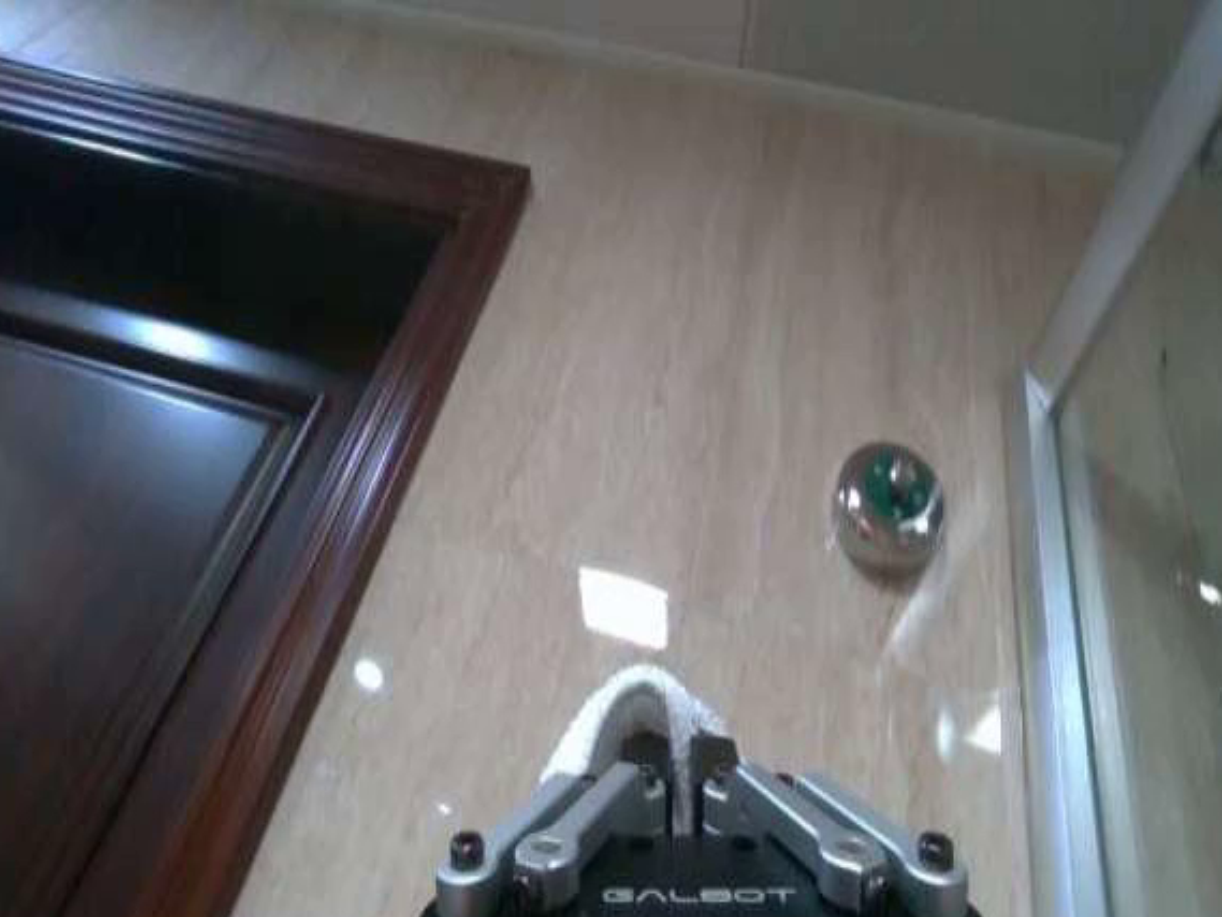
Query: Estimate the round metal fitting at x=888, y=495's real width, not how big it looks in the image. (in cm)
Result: 8.6 centimetres
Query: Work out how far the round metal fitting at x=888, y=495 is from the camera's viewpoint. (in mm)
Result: 562 millimetres
